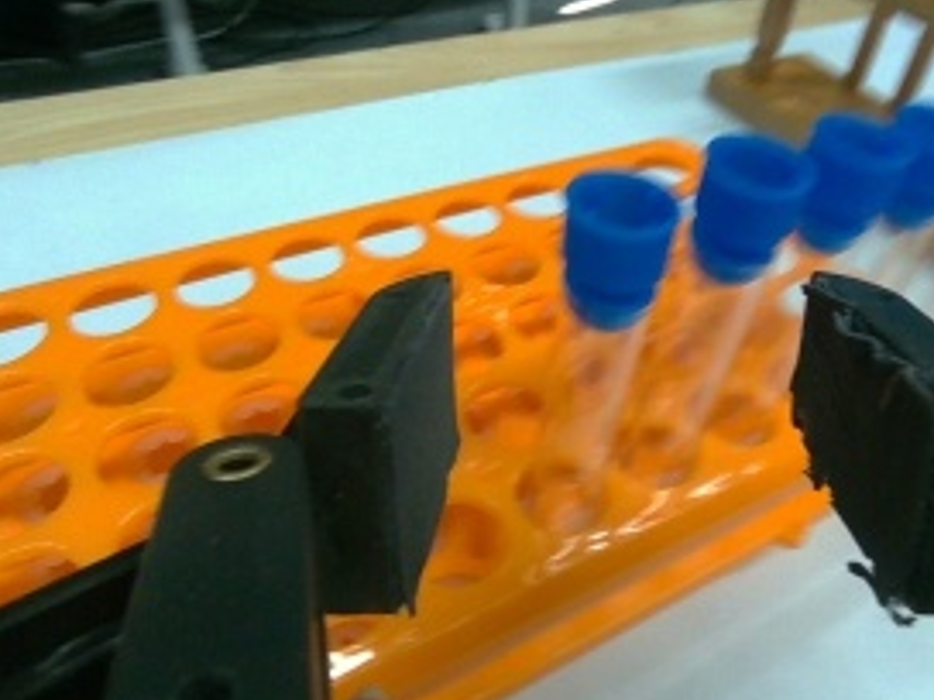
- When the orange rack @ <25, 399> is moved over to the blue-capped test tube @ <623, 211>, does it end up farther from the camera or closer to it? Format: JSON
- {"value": "closer"}
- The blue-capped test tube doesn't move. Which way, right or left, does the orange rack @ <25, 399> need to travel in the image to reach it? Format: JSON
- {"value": "right"}
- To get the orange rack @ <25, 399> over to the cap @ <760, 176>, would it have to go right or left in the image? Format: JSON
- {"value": "right"}
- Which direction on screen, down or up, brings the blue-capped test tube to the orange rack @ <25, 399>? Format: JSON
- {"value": "down"}
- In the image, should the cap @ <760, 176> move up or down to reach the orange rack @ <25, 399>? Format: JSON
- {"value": "down"}
